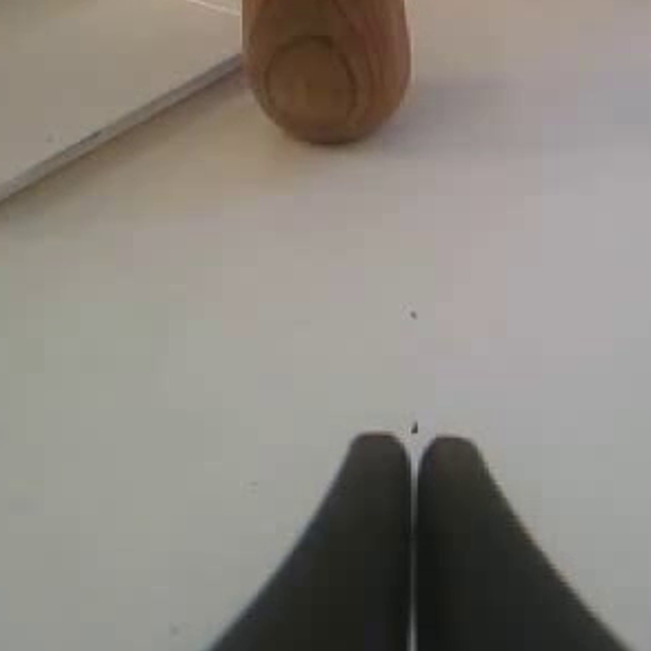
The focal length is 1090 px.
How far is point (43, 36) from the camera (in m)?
0.590
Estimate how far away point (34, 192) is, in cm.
46.1
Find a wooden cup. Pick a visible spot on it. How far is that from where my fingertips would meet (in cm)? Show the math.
Where the fingertips would meet: pixel (411, 564), depth ≈ 12.0 cm
Wooden cup: pixel (323, 7), depth ≈ 43.2 cm
Ahead = object depth - fingertip depth = 43.2 - 12.0 = 31.2 cm
Right of the fingertips ≈ -3.1 cm
Down from the fingertips ≈ -13.2 cm
Distance = √(ahead² + right² + down²) = √(31.2² + (-3.1)² + (-13.2)²) = 34.0 cm
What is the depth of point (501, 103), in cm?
50.0
